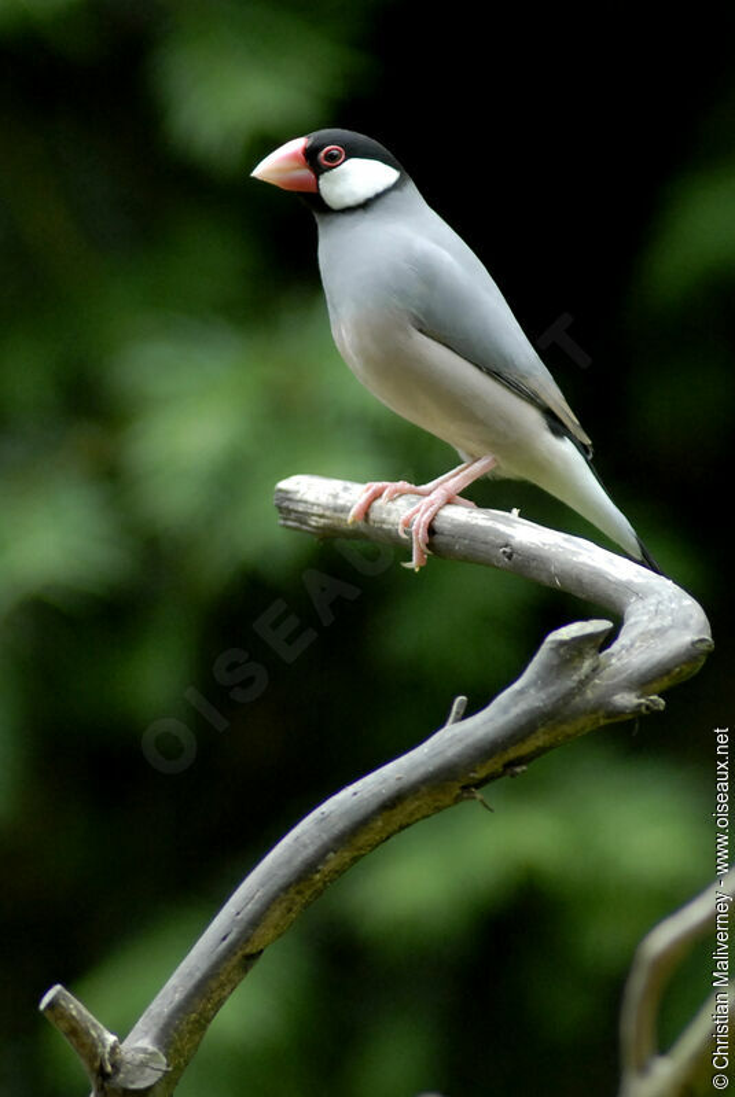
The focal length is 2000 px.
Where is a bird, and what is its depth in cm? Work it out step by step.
Position in the image: (437, 338)
Edges: (305, 136), (651, 569)
Size in the image = √((651 - 305)² + (569 - 136)²) = 554 px
Real size ≈ 15.3 cm
Distance from the camera = focal length · real size / size in the image = 2000 · 15.3 / 554 = 55.2 cm
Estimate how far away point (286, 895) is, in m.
0.397
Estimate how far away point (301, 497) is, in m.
0.550
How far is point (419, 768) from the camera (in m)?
0.397
